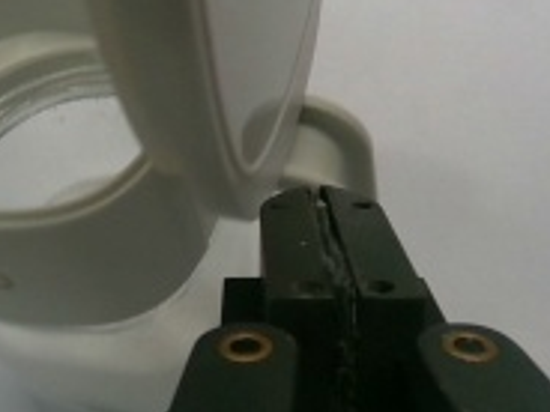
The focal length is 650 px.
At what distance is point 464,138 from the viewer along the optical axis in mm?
246

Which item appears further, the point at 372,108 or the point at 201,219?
the point at 372,108

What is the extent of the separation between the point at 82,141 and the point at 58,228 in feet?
0.543

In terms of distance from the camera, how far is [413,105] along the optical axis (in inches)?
10.21

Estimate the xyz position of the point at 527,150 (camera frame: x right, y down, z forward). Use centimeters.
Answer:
(9.2, -2.0, 23.9)

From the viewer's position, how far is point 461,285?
20.9 centimetres

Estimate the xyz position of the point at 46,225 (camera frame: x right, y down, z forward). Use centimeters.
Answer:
(-3.9, 0.3, 10.9)

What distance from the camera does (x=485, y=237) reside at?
219 millimetres

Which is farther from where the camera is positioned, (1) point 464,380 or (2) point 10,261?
(2) point 10,261

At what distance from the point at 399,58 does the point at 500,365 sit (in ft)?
0.733

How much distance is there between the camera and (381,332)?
79 millimetres

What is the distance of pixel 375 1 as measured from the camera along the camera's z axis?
0.302m

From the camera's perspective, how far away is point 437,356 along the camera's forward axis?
2.82 inches

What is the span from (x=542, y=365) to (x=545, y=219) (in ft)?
0.176

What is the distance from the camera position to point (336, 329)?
8.1 centimetres

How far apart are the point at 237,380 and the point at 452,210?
6.82 inches

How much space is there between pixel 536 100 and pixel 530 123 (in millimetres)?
14

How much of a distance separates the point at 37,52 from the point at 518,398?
146 mm

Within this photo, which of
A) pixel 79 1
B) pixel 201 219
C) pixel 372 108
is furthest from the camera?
pixel 372 108

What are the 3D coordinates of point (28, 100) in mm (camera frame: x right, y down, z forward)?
(-66, -28, 172)

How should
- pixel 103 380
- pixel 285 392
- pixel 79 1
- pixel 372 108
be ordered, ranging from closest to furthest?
1. pixel 285 392
2. pixel 79 1
3. pixel 103 380
4. pixel 372 108

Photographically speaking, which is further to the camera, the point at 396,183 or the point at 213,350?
the point at 396,183

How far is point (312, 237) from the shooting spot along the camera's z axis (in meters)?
0.094
